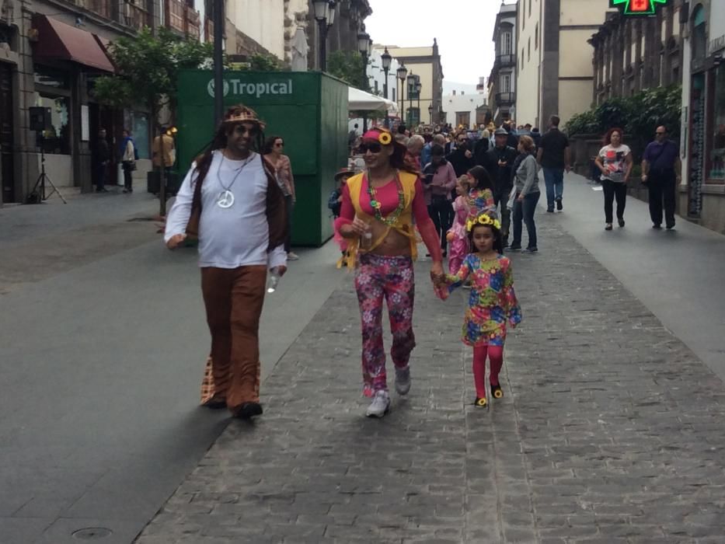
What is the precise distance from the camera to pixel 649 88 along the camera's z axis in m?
30.8

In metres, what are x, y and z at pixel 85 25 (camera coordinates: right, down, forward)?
(-7.15, -6.37, 27.58)

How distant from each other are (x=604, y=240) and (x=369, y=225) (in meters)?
10.4

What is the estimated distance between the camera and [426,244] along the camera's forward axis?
6277 mm

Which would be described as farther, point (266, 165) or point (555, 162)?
point (555, 162)

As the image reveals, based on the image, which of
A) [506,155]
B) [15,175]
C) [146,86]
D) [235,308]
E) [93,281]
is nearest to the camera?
[235,308]

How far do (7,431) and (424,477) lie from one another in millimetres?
2422

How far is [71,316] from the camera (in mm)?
9602

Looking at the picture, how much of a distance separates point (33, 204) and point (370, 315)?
1902 centimetres

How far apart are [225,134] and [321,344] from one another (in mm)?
2653

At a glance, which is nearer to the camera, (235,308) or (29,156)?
(235,308)

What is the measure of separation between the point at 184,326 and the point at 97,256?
5.31m

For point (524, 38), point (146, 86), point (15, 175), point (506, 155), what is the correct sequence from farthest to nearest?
1. point (524, 38)
2. point (15, 175)
3. point (146, 86)
4. point (506, 155)

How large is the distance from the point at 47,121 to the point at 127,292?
13.6m

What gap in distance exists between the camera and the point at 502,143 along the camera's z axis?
1483cm

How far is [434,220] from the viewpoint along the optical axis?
46.0 feet

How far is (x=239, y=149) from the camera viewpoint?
6.17m

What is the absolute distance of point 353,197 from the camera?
6.24m

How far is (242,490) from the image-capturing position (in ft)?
16.3

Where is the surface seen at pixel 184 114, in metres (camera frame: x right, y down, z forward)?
(-2.50, -2.21, 15.01)

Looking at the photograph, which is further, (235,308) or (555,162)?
(555,162)

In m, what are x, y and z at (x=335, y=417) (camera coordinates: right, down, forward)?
(-0.16, 0.86, 6.27)

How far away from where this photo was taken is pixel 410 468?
5.29 m
